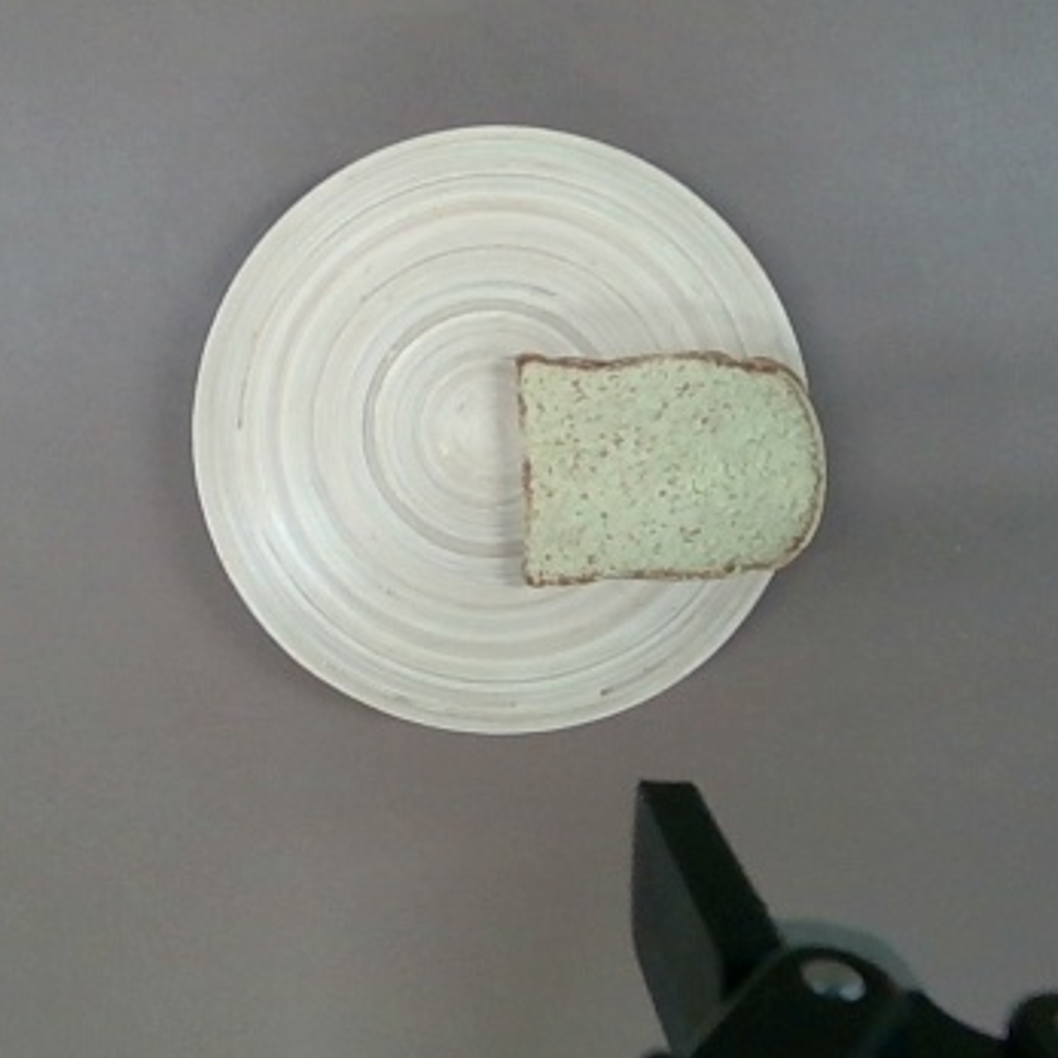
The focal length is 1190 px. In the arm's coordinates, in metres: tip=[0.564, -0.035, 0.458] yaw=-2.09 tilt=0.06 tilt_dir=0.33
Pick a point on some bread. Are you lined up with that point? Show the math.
Bread: pixel (672, 464)
Spot straight below the gripper: (381, 480)
Error right in the picture ≈ 0.142 m
Error up in the picture ≈ 0.009 m
Picture right, in the arm's axes = (cos(yaw), sin(yaw)) = (cos(-2.09), sin(-2.09)) = (-0.496, -0.868)
Picture up, in the arm's axes = (-sin(yaw), cos(yaw)) = (0.868, -0.496)
Move = error right · picture right + error up · picture up = 0.142 · (-0.496, -0.868) + 0.009 · (0.868, -0.496) = (-0.063, -0.128) m
Target = tip + move = (0.564, -0.035) + (-0.063, -0.128) = (0.501, -0.163) m
Distance to move = √((-0.063)² + (-0.128)²) = 0.143 m
Lined up (within 0.02 m)? 0.143 ≥ 0.02, so no
